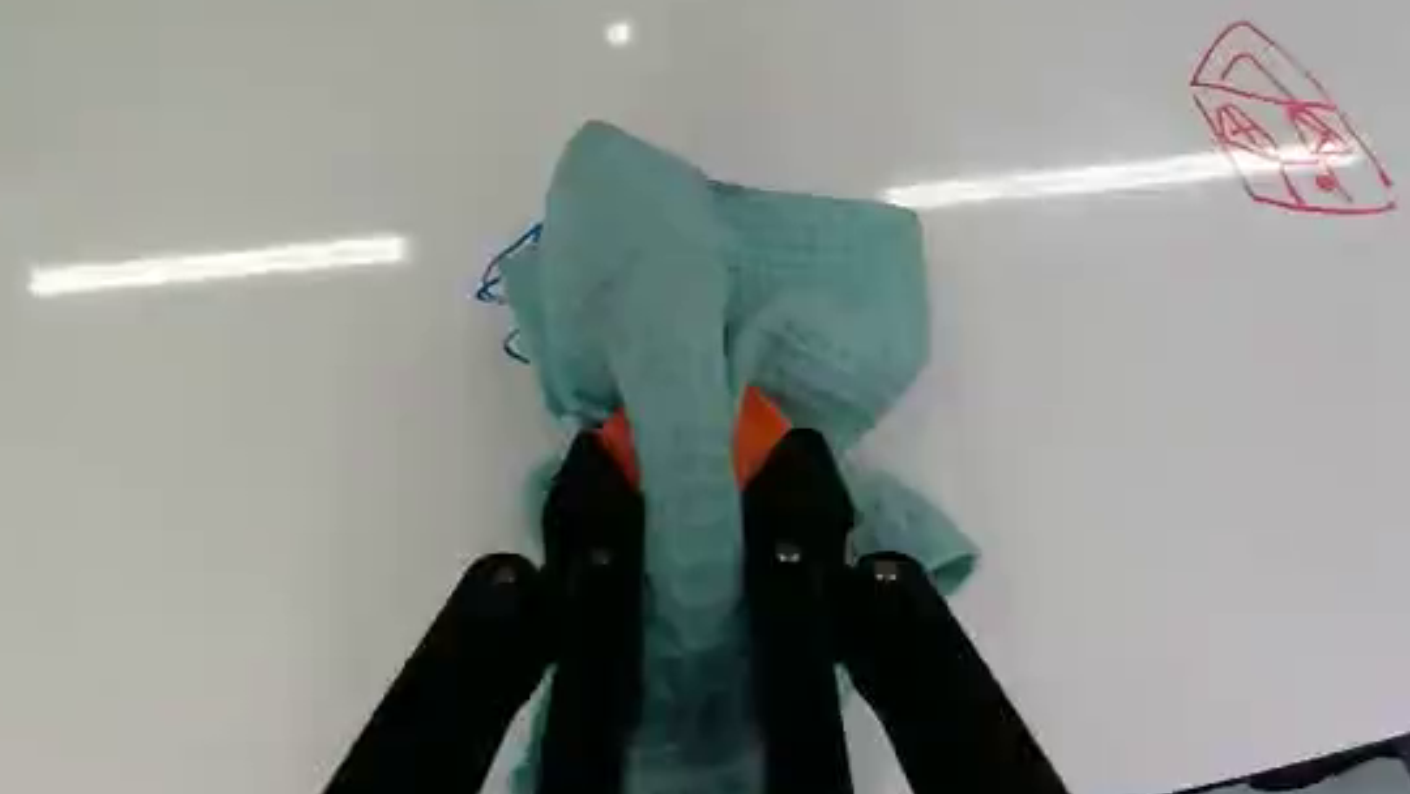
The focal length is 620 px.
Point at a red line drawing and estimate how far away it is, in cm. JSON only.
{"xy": [1293, 129], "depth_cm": 26.9}
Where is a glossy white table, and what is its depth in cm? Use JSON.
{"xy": [225, 573], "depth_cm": 21.4}
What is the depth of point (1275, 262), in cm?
25.2
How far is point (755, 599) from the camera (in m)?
0.12
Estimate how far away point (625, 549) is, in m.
0.12
